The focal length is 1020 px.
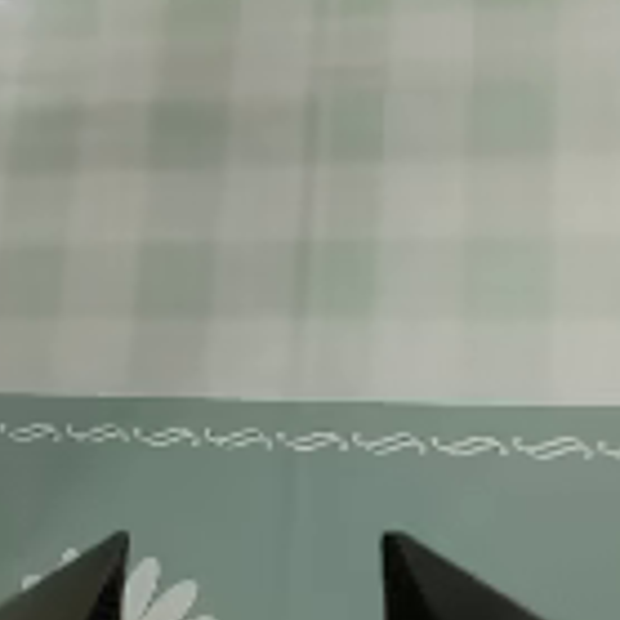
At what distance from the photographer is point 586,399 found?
445mm

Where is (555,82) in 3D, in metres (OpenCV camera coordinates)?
(0.113, -0.105, 0.487)

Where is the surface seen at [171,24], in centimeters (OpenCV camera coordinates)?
(-7.2, -14.9, 53.8)

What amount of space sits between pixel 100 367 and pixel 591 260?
23.2 cm

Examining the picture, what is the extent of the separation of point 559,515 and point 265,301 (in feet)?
0.54

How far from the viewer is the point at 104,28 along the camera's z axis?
545mm

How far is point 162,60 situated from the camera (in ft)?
1.75

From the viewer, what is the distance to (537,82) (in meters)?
0.49

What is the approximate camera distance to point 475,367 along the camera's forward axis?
45.7 centimetres

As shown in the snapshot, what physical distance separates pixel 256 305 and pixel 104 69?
6.25 inches

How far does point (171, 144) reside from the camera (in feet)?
1.70

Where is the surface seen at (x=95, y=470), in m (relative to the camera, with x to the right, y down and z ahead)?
(-0.101, 0.076, 0.476)

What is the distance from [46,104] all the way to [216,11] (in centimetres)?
10.1

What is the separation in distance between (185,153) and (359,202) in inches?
3.69

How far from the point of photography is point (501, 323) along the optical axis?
460 mm

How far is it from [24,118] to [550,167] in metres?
0.27

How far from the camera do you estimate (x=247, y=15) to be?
0.53 metres

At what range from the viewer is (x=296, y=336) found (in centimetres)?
47.6
